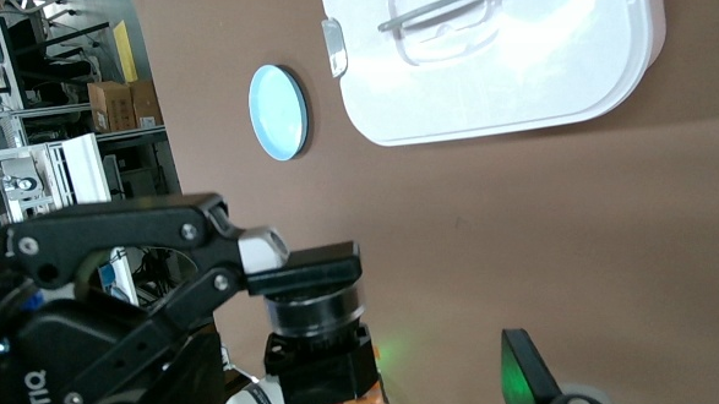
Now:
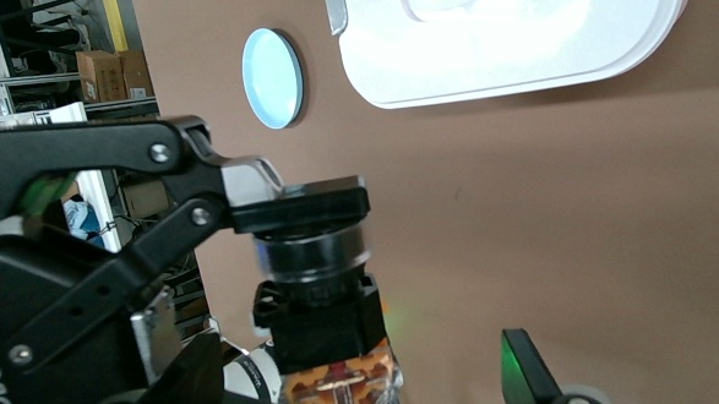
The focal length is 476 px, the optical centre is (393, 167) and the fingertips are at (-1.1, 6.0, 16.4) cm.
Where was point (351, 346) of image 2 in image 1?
[347, 390]
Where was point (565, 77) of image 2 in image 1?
[549, 119]
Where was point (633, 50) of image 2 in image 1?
[610, 95]
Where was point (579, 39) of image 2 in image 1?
[560, 85]
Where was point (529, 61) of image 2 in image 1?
[515, 105]
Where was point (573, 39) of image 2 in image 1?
[555, 85]
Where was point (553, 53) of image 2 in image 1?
[537, 96]
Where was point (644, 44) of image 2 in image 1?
[620, 89]
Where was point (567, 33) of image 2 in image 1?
[549, 79]
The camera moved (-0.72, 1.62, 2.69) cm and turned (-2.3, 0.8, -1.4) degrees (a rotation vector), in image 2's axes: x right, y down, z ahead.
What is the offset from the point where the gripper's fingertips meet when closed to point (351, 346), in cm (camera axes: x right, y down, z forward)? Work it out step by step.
Same point in image 1: (347, 390)
Lens distortion: small, but the point shifts too little to triangulate reliably
Estimated depth ≈ 13.0 cm
Right of the camera = (x - centre x) · depth / focal length = (351 - 393) · 13.0 / 476 = -1.1 cm
Down from the camera = (y - centre y) · depth / focal length = (346 - 167) · 13.0 / 476 = 4.9 cm
Offset = (right, down, depth) - fingertips = (-1.1, 4.9, 13.0) - (-1.1, 6.0, 16.4) = (0.0, -1.1, -3.4) cm
Would the fingertips close on that exact spot? maybe
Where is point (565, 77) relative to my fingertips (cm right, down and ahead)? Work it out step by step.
Same point in image 1: (549, 119)
Lens distortion: small
With the camera's turn undone = (549, 119) rotated by (2.3, -0.8, 1.4) degrees = (544, 104)
Disparity in y = 104 - 77 = 27 px
Pixels from centre = 104 - 167 = -63 px
Depth = (focal length · move down - pixels from centre · move ahead) / disparity = (476 · 1.62 - (-63) · 2.69) / 27 = (771.12 - (-169.47)) / 27 = 940.59 / 27 = 34.8 cm
Right of the camera = (x - centre x) · depth / focal length = (565 - 393) · 34.8 / 476 = 12.6 cm
Down from the camera = (y - centre y) · depth / focal length = (77 - 167) · 34.8 / 476 = -6.6 cm
Offset = (right, down, depth) - fingertips = (12.6, -6.6, 34.8) - (-1.1, 6.0, 16.4) = (13.7, -12.6, 18.4) cm
Would the fingertips close on that exact spot? no
